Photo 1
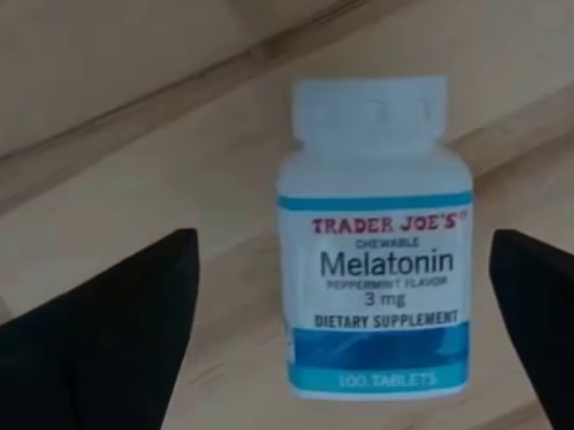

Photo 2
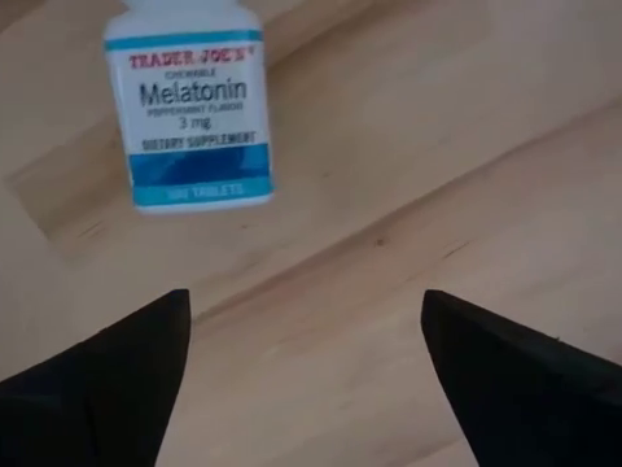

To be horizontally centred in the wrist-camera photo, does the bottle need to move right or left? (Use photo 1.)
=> left
